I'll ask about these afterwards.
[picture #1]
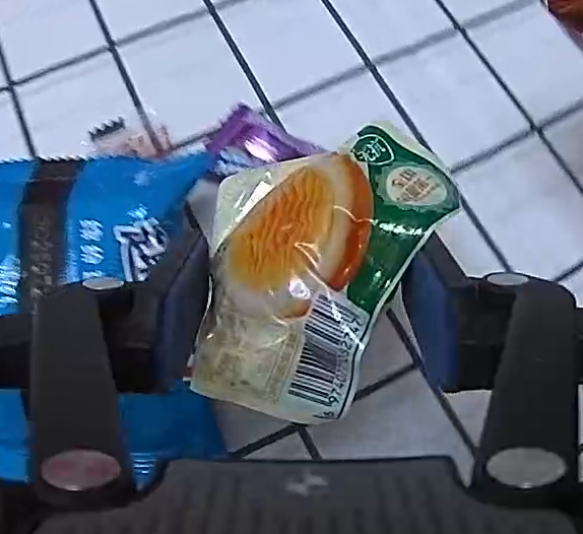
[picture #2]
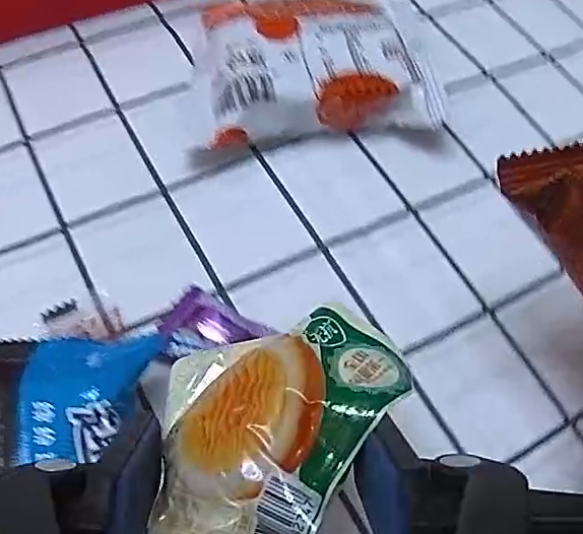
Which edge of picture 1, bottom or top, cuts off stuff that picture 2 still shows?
top

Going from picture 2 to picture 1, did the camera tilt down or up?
down

